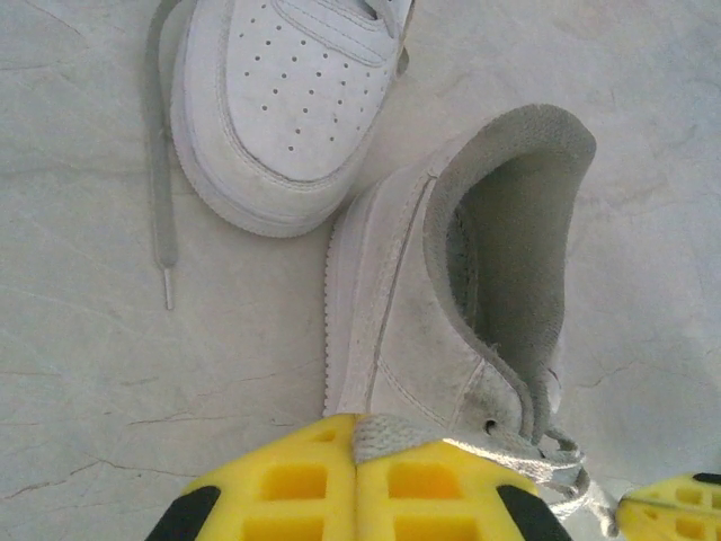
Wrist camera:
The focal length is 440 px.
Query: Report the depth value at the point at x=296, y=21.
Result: 17.0cm
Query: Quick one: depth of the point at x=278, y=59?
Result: 17.0cm
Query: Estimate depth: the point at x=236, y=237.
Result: 20.8cm
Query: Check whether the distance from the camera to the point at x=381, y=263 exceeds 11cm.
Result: yes
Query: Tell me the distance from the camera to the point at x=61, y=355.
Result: 16.9cm
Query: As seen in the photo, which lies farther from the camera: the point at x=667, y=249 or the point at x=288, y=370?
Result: the point at x=667, y=249
